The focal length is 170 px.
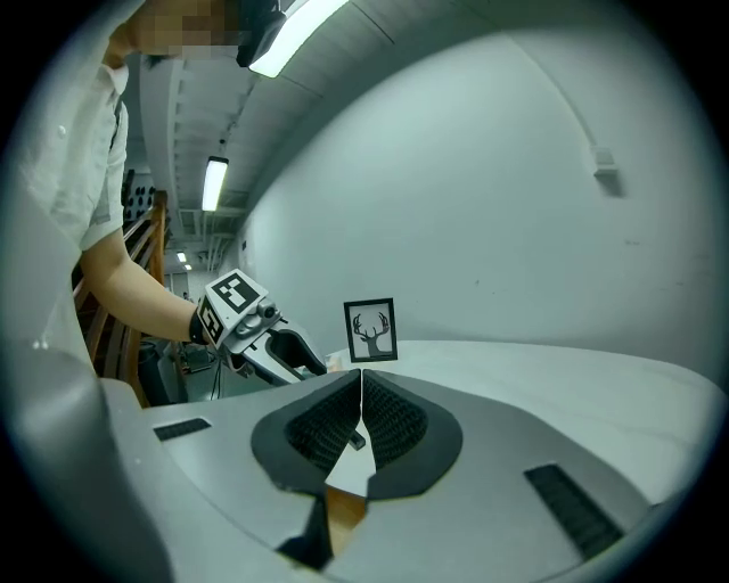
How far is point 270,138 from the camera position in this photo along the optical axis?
1.362 meters

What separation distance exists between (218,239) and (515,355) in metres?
4.903

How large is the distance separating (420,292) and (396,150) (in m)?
0.668

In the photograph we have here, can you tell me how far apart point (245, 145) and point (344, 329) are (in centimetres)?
220.4

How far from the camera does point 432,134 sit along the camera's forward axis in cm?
55.8

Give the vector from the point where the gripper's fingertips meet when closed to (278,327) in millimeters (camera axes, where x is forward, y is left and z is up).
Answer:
(140, 124, -8)

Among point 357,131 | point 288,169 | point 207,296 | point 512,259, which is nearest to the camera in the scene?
point 207,296

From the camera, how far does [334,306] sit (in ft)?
3.578

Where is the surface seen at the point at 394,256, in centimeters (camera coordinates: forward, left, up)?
(76.4, -14.0, 14.0)

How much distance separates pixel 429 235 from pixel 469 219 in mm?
163

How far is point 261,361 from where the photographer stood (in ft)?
0.620

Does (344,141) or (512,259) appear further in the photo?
(344,141)

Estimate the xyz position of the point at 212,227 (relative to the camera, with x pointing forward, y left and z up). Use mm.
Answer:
(2640, 2980, 1194)

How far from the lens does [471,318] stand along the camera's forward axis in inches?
22.62

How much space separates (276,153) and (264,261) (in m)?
1.306

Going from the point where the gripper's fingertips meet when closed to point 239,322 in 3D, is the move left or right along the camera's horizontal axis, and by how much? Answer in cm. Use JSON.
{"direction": "left", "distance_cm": 15.4}

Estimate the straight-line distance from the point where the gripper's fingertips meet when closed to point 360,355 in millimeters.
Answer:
466

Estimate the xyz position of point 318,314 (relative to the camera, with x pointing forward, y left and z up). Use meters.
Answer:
(1.228, 0.331, -0.199)

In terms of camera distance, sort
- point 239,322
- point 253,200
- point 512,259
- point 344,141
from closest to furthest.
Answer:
point 239,322
point 512,259
point 344,141
point 253,200

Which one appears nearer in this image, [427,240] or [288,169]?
[427,240]

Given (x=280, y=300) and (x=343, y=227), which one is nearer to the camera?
(x=343, y=227)

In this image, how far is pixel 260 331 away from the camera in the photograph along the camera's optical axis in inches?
8.56

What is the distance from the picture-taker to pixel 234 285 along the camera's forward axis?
0.203 m

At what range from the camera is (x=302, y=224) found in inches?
49.44

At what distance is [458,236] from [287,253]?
1.373 m

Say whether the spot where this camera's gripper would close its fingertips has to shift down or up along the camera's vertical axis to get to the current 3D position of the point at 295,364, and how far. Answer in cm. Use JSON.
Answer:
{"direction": "down", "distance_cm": 7.8}

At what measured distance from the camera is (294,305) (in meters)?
1.471
